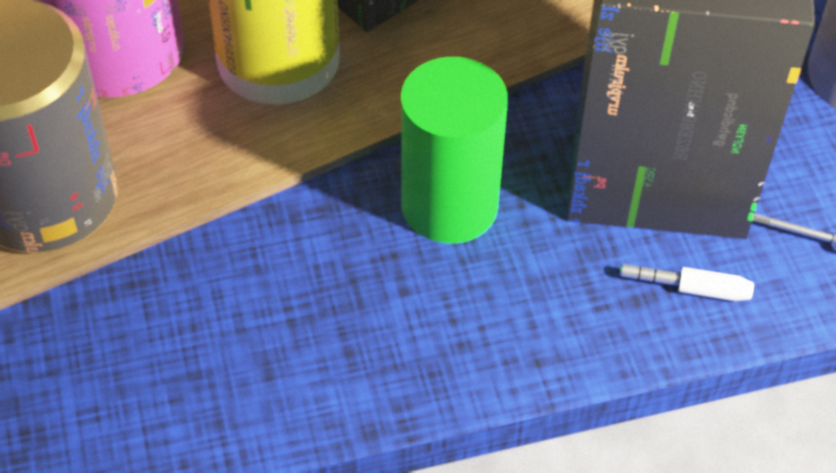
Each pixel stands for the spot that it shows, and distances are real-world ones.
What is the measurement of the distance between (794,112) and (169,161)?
13.20 inches

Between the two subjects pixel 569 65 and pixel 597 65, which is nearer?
pixel 597 65

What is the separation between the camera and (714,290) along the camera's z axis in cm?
74.4

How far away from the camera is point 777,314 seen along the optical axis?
74.7 cm

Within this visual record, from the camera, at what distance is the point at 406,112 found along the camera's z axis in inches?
27.96

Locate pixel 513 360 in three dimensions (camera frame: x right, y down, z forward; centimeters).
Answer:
(4.6, 5.9, 73.0)

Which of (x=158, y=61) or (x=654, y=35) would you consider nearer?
(x=654, y=35)

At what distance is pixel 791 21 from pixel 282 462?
299 mm

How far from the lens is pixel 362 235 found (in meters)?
0.773

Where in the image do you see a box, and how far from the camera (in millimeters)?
(683,110), 700 millimeters

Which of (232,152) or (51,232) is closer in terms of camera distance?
(51,232)

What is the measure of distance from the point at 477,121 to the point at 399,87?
0.407ft

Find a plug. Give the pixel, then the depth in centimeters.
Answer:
(695, 282), 74.4 centimeters

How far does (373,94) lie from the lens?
819 mm

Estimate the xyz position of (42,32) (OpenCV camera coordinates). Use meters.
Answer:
(-0.171, -0.093, 0.694)

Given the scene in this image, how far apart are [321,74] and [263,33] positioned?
0.173 ft

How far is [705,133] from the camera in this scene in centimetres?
71.1

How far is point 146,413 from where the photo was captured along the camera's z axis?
2.334 ft

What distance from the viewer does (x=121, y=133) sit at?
80.2cm
